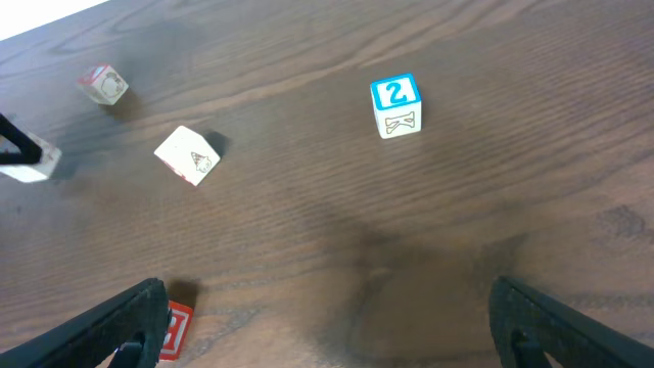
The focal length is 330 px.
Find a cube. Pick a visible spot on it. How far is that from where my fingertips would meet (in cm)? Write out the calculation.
Where the fingertips would meet: pixel (323, 304), depth ≈ 9.5 cm
Cube: pixel (393, 91), depth ≈ 22.4 cm
Ahead = object depth - fingertip depth = 22.4 - 9.5 = 12.9 cm
Right of the fingertips ≈ 4.8 cm
Down from the fingertips ≈ -9.6 cm
Straight-line distance = sqrt(ahead^2 + right^2 + down^2) = sqrt(12.9^2 + 4.8^2 + (-9.6)^2) = 16.8 cm
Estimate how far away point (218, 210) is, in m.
0.243
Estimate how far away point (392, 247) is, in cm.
19.8
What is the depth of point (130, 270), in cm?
23.4
